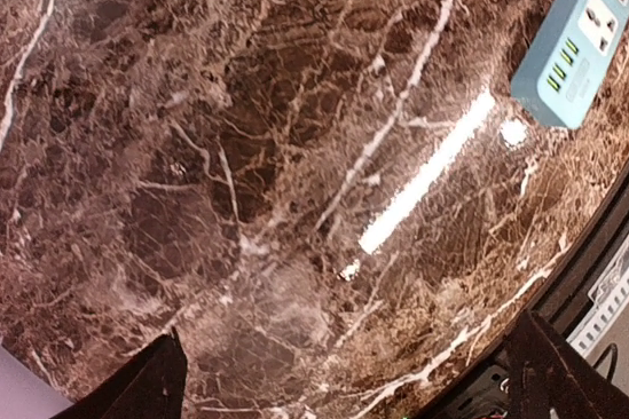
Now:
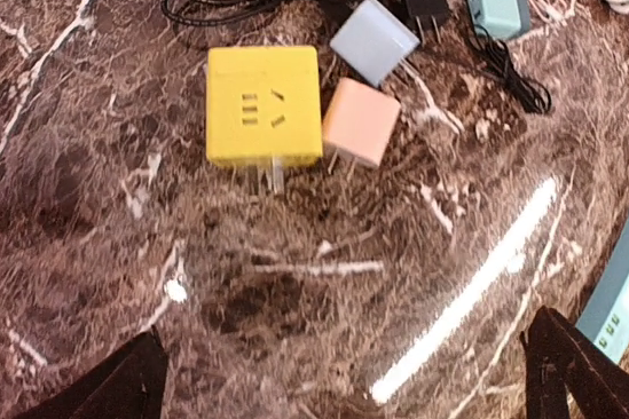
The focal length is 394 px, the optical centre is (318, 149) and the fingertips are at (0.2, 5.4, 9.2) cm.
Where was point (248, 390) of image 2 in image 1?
[117, 108]
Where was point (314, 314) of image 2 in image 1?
[181, 8]
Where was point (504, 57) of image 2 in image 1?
out of view
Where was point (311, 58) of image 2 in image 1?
out of view
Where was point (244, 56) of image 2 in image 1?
out of view
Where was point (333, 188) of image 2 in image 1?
out of view
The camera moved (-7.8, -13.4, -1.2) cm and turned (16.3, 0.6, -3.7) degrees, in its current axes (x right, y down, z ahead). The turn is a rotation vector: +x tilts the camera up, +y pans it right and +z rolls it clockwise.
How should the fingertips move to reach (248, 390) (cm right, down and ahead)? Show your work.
In image 1: (117, 108)
Lens distortion: too large to triangulate
Depth ≈ 23.0 cm
Right of the camera ≈ -4.8 cm
Down from the camera ≈ 16.4 cm
From the fingertips = (right, down, depth) − fingertips = (-4.8, 16.4, 23.0) − (0.2, 5.4, 9.2) = (-5.0, 11.0, 13.8) cm
Is that point where the fingertips would close? no
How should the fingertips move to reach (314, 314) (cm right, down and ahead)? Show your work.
In image 1: (181, 8)
Lens distortion: too large to triangulate
Depth ≈ 24.3 cm
Right of the camera ≈ -0.3 cm
Down from the camera ≈ 10.8 cm
From the fingertips = (right, down, depth) − fingertips = (-0.3, 10.8, 24.3) − (0.2, 5.4, 9.2) = (-0.5, 5.4, 15.1) cm
Is that point where the fingertips would close? no
